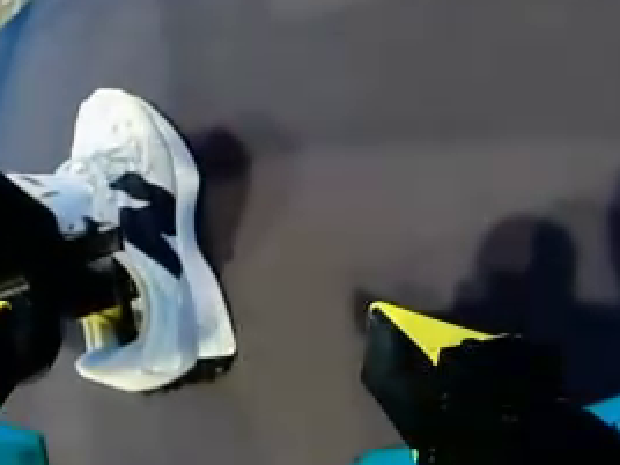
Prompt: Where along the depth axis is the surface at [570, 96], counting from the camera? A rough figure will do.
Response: Roughly 29cm

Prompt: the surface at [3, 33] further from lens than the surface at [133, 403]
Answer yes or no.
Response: Yes

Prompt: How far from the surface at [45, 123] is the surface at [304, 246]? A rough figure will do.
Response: Roughly 40cm

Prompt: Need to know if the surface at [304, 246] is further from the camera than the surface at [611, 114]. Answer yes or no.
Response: Yes

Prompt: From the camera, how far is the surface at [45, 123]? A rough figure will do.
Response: Roughly 55cm

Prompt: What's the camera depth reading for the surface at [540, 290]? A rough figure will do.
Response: Roughly 30cm

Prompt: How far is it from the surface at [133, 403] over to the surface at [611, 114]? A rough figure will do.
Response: Roughly 47cm

